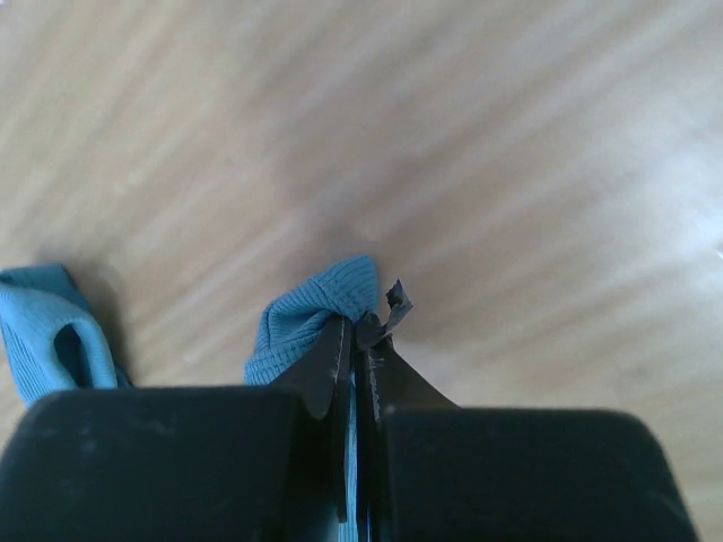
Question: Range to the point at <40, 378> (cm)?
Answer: Depth: 18.4 cm.

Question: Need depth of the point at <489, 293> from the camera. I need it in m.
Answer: I'd estimate 0.134 m.

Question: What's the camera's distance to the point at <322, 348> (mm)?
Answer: Maybe 106 mm.

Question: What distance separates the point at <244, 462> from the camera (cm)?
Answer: Close to 3.1 cm.

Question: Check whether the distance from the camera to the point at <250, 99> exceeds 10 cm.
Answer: yes

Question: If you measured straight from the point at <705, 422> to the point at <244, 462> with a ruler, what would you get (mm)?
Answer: They're about 145 mm apart.

